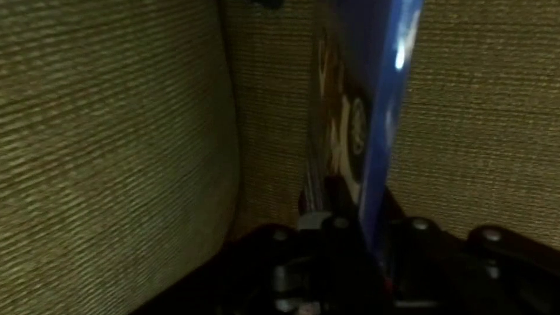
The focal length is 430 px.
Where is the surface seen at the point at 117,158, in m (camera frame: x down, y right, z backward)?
(0.001, -0.090, -0.236)

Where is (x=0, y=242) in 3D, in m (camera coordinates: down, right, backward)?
(0.039, -0.126, -0.193)

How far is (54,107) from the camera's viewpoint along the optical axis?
0.659 feet

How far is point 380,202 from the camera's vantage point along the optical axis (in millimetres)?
138

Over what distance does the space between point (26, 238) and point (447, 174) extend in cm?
26.6

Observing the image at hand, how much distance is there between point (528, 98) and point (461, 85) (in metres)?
0.04

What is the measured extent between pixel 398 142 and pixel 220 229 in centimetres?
16.7

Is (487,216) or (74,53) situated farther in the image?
(487,216)

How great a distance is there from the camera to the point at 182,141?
0.28 metres

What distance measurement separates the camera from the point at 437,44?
0.898 feet

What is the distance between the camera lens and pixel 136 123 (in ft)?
0.80

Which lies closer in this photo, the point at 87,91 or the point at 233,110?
the point at 87,91

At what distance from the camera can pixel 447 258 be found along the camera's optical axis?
10.3 centimetres

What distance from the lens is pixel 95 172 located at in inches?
8.90

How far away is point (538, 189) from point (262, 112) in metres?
0.20

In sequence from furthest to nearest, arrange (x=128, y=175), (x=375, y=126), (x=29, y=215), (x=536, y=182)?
(x=536, y=182)
(x=128, y=175)
(x=29, y=215)
(x=375, y=126)

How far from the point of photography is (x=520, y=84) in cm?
26.9
